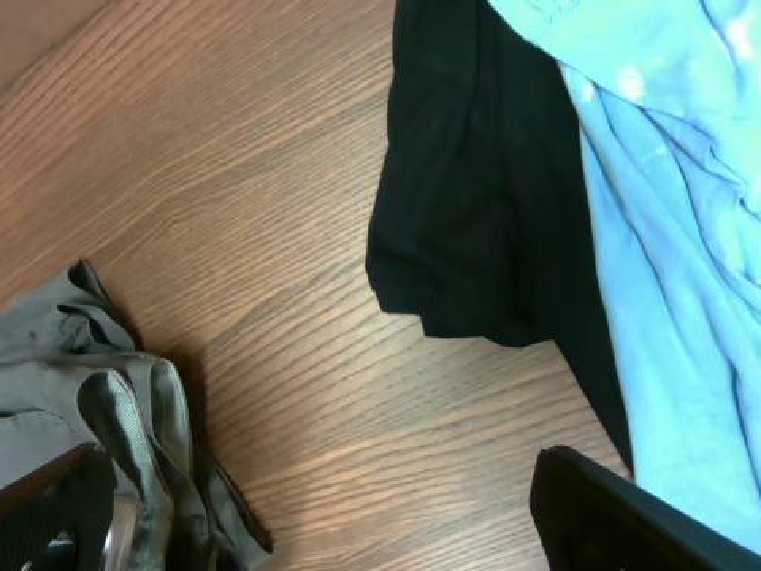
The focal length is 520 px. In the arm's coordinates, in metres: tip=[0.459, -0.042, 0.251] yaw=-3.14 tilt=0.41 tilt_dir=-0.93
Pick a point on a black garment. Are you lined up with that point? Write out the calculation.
Black garment: pixel (479, 262)
Going straight down, the gripper lands at: (420, 301)
Error right in the image ≈ 0.035 m
Error up in the image ≈ 0.026 m
Image right, in the arm's axes = (cos(yaw), sin(yaw)) = (cos(-3.14), sin(-3.14)) = (-1.000, -0.002)
Image up, in the arm's axes = (-sin(yaw), cos(yaw)) = (0.002, -1.000)
Move = error right × image right + error up × image up = 0.035 × (-1.000, -0.002) + 0.026 × (0.002, -1.000) = (-0.035, -0.026) m
New position = tip + move = (0.459, -0.042) + (-0.035, -0.026) = (0.424, -0.068) m
Length of the move = √((-0.035)² + (-0.026)²) = 0.044 m
Lined up (within 0.02 m)? 0.044 ≥ 0.02, so no
